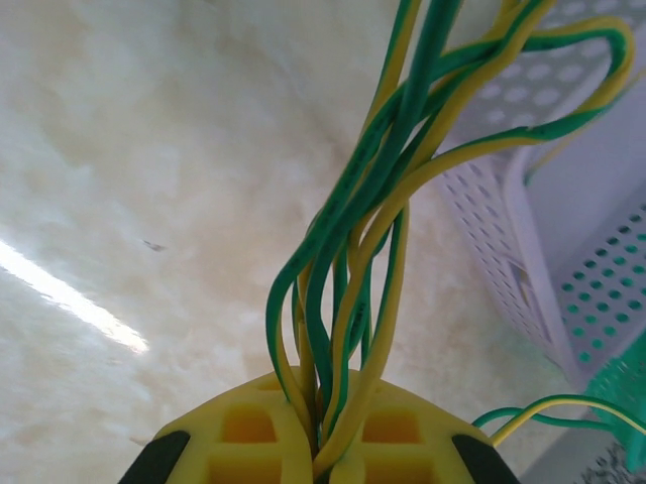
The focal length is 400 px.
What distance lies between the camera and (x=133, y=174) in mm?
166

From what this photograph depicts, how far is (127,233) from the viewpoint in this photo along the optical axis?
176 mm

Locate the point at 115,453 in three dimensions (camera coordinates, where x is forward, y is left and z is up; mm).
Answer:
(225, 115, -119)

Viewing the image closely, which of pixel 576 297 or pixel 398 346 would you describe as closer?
pixel 398 346

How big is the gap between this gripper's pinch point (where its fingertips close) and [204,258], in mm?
123

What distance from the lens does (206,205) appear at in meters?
0.187

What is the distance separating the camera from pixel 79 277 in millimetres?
174

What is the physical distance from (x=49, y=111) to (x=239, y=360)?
160 mm

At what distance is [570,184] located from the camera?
31.7 cm

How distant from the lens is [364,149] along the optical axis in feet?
0.213

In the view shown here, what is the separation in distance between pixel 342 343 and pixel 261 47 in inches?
5.63

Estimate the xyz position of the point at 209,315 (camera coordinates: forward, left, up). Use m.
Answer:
(0.214, 0.058, -0.038)

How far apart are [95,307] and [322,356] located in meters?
0.151

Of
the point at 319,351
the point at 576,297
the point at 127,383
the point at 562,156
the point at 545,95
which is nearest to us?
the point at 319,351

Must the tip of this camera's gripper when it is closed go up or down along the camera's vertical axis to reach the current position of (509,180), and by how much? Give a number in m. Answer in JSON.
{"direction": "up", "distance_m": 0.059}

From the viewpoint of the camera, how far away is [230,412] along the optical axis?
0.070m

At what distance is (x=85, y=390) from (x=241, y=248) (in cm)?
10.7

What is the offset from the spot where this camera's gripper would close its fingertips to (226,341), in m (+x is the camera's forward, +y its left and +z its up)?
(0.134, 0.052, -0.021)

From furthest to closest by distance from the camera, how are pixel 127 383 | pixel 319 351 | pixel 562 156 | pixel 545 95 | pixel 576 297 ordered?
1. pixel 576 297
2. pixel 562 156
3. pixel 127 383
4. pixel 545 95
5. pixel 319 351

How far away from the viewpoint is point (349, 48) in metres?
0.186

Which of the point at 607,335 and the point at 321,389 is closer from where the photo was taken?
the point at 321,389

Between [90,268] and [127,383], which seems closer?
[90,268]

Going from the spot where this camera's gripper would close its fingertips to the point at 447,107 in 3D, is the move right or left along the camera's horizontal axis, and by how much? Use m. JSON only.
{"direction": "right", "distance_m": 0.020}

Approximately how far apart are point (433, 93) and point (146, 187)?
14.1 cm

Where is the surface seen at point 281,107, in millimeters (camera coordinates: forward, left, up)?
(183, 16, 64)

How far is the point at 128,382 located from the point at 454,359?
270 millimetres

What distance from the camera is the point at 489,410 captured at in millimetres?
442
